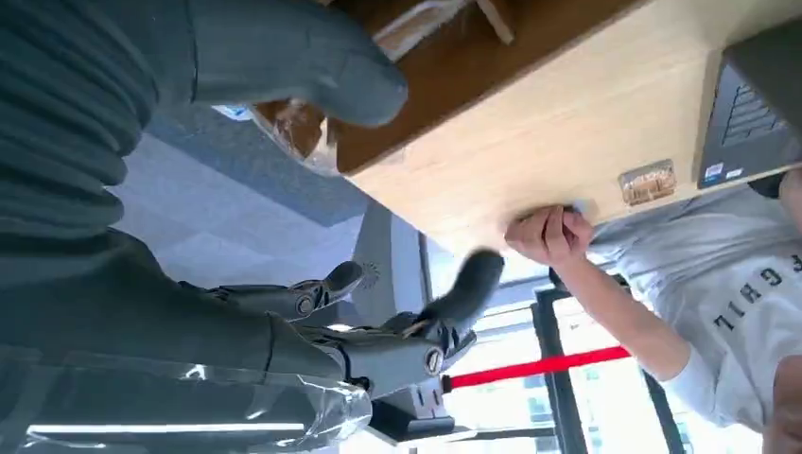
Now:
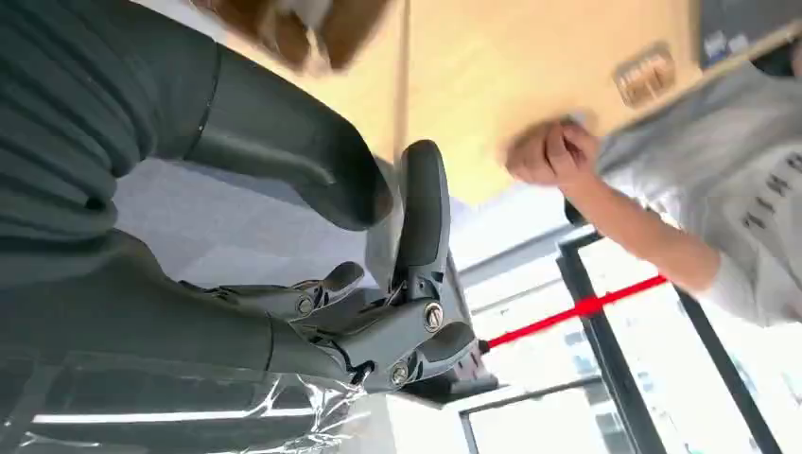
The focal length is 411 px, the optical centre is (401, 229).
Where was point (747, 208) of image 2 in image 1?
[720, 308]
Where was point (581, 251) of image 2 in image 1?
[555, 302]
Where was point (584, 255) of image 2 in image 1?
[557, 306]
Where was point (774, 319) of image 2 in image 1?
[729, 420]
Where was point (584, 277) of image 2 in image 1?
[555, 327]
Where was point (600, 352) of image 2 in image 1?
[556, 405]
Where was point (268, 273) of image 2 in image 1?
[246, 268]
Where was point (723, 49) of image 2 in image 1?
[721, 176]
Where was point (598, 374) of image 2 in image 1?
[551, 425]
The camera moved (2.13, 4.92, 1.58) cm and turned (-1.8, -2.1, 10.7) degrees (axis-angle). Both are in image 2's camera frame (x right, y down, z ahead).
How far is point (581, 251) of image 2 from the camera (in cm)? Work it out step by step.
Match in image 1: (555, 302)
Lens distortion: small
Corrected for the turn = (555, 302) rotated by (1.8, 2.1, -10.7) degrees = (582, 258)
Disparity in y = 258 − 251 = 7 px, too small to triangulate
Depth ≈ 350.4 cm
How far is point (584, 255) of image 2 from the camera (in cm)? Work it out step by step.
Match in image 1: (557, 306)
Lens distortion: small
Corrected for the turn = (557, 306) rotated by (1.8, 2.1, -10.7) degrees = (584, 262)
Disparity in y = 262 − 255 = 7 px, too small to triangulate
Depth ≈ 350.2 cm
